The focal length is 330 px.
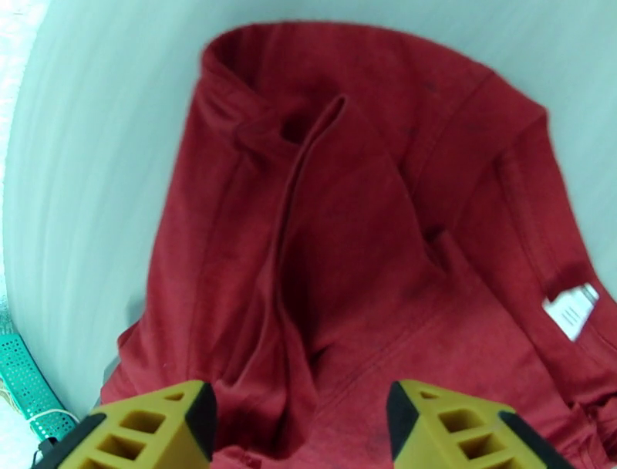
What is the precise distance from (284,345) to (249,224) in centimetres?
5.1

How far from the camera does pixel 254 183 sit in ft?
0.419

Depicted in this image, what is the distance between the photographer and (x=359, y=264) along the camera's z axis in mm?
118

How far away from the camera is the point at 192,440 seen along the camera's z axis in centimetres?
6.8

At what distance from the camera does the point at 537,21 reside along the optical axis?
75mm

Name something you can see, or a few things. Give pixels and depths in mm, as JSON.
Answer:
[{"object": "white label", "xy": [570, 310], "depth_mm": 93}]

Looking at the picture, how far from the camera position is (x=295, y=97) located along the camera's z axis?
0.378 feet

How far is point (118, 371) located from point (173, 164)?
0.643 feet

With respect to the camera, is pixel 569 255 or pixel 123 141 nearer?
pixel 569 255

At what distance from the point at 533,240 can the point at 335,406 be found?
0.116 meters

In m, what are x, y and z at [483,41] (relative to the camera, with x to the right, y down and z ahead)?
(0.064, -0.072, 0.088)

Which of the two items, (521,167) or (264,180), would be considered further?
(264,180)

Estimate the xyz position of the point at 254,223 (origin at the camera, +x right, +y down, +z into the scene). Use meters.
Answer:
(-0.022, -0.006, 0.134)

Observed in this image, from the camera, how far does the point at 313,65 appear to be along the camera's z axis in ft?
0.355

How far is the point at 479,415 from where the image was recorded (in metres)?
0.062

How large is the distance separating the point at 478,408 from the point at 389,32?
0.391 feet

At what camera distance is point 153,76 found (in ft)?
0.467

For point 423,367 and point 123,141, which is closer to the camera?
point 423,367
